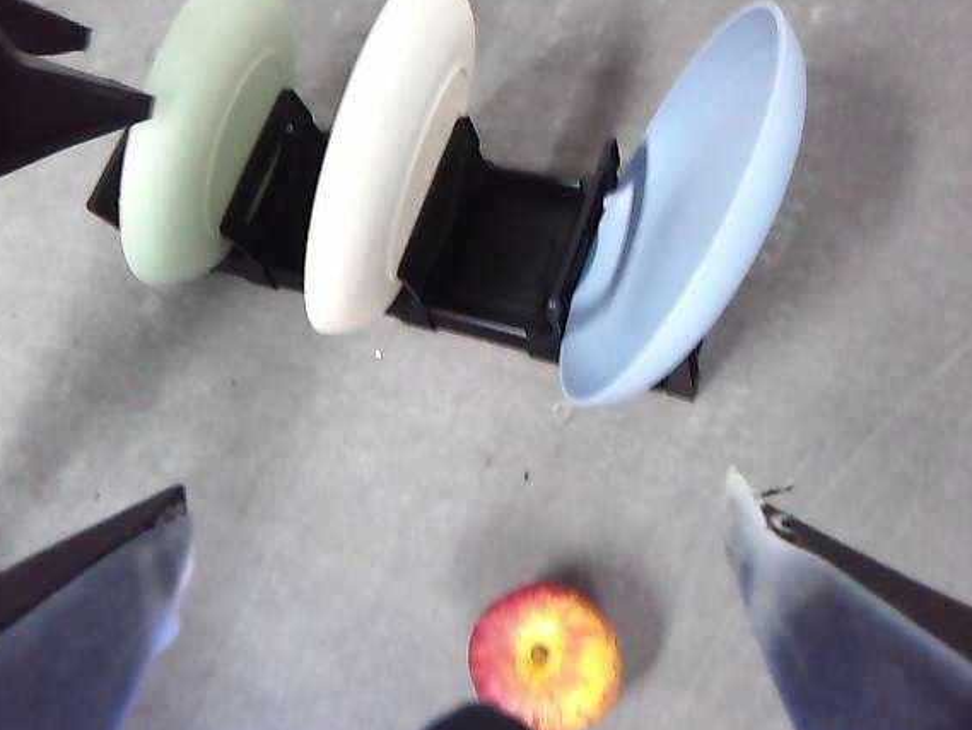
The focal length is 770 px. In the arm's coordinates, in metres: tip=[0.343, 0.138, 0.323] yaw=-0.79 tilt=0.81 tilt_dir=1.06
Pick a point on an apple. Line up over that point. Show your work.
Apple: pixel (545, 665)
Going straight down, the gripper lands at: (613, 623)
Offset right in the picture ≈ -0.030 m
Offset up in the picture ≈ -0.020 m
Picture right, in the arm's axes = (cos(yaw), sin(yaw)) = (cos(-0.79), sin(-0.79)) = (0.704, -0.710)
Picture up, in the arm's axes = (-sin(yaw), cos(yaw)) = (0.710, 0.704)
Move = offset right × picture right + offset up × picture up = -0.030 × (0.704, -0.710) + (-0.020) × (0.710, 0.704) = (-0.035, 0.007) m
New position = tip + move = (0.343, 0.138) + (-0.035, 0.007) = (0.308, 0.145) m
Distance to move = √((-0.035)² + 0.007²) = 0.036 m
Already lined up (within 0.02 m)? 0.036 ≥ 0.02, so no
